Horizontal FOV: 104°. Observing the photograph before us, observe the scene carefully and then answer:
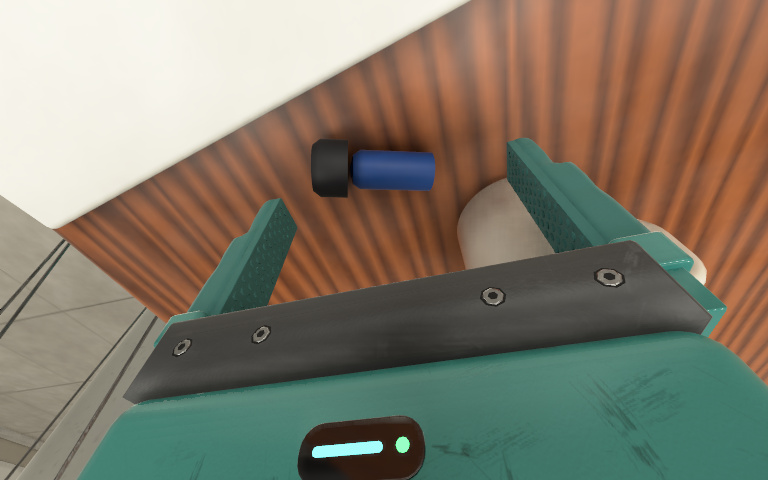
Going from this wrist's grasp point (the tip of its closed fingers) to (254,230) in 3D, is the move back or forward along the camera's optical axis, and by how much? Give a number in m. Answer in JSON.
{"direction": "back", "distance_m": 0.018}

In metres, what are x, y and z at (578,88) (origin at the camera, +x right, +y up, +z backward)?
(0.103, 0.080, -0.159)

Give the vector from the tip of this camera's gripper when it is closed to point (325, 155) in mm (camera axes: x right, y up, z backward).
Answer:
(-34, 18, -4)

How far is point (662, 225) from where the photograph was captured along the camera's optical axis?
0.703 ft

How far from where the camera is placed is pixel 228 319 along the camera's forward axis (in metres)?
0.074

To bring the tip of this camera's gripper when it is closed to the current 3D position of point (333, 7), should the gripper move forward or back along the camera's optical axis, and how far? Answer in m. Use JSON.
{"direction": "back", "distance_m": 0.022}

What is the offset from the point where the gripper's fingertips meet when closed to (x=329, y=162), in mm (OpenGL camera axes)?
(-32, 14, -4)

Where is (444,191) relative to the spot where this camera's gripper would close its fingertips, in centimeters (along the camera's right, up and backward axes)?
(3.6, 0.6, -4.7)

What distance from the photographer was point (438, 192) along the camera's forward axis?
0.651 ft

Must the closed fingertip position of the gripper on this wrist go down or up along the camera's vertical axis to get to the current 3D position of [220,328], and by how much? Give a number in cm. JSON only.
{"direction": "down", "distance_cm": 4.7}

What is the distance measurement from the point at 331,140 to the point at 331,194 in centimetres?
2.9

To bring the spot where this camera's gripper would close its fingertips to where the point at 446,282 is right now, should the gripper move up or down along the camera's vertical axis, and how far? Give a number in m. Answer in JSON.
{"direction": "down", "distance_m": 0.035}

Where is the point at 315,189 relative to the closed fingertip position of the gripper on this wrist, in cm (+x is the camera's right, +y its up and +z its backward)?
(-4.1, 0.2, -1.3)

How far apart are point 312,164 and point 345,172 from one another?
1.7 centimetres

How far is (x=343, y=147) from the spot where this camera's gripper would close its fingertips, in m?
0.034

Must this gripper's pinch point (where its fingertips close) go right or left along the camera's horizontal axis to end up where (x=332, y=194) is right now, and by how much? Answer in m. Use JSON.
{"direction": "left", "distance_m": 0.032}

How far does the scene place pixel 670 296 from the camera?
0.049 metres

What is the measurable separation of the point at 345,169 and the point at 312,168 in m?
0.017

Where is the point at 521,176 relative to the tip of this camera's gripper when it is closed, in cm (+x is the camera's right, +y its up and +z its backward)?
(5.3, 0.0, 2.7)

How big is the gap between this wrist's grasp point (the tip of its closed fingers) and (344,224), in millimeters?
74
